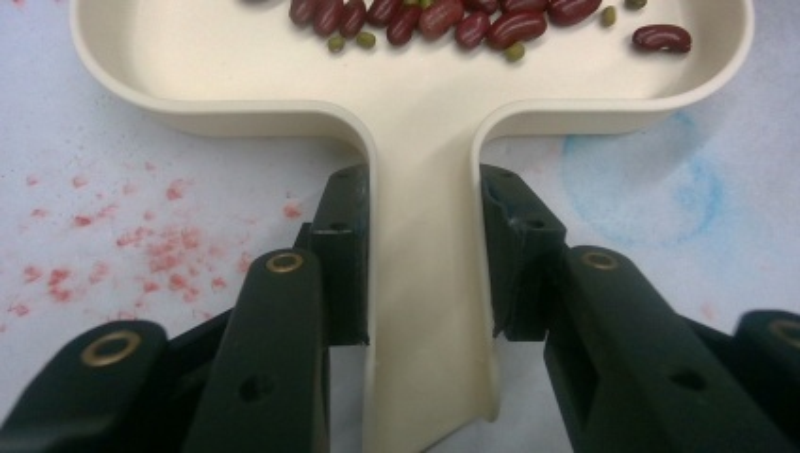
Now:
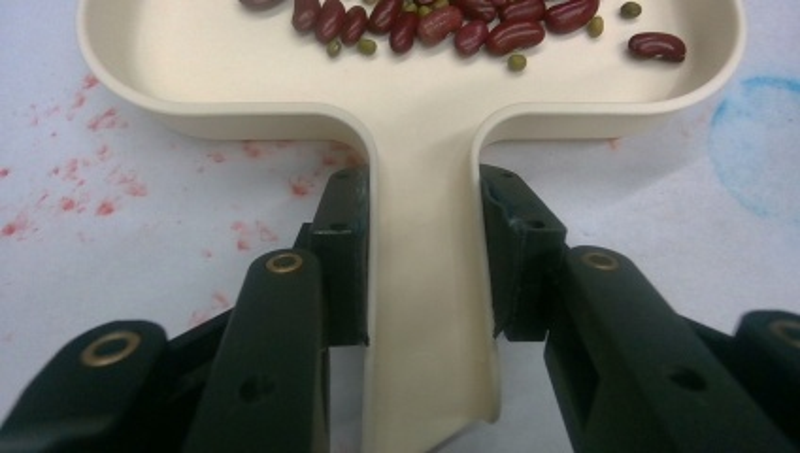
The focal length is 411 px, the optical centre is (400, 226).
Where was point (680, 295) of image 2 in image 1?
hidden
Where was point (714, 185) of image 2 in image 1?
[575, 218]
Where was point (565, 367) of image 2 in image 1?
on the gripper
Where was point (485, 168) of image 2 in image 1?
on the gripper
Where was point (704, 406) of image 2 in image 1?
on the gripper
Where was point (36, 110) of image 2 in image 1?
out of view
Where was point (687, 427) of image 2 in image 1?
on the gripper
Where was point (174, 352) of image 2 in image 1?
on the gripper
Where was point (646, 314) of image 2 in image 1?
on the gripper
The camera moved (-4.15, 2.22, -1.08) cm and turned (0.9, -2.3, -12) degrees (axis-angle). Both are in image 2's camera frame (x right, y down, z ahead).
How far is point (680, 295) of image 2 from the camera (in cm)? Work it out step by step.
In image 1: hidden, so can't triangulate
Estimated depth ≈ 11.2 cm
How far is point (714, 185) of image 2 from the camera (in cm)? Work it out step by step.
In image 1: (575, 218)
Lens distortion: small
Without the rotation = (575, 218) rotated by (-0.9, 2.3, 12) degrees = (592, 263)
Parallax in x = 592 - 714 = -122 px
Pixels from centre = 592 - 400 = 192 px
Depth = (focal length · move right - pixels from centre · move ahead) / parallax = (411 · (-4.15) - 192 · (-1.08)) / (-122) = (-1705.65 - (-207.36)) / (-122) = -1498.29 / (-122) = 12.3 cm
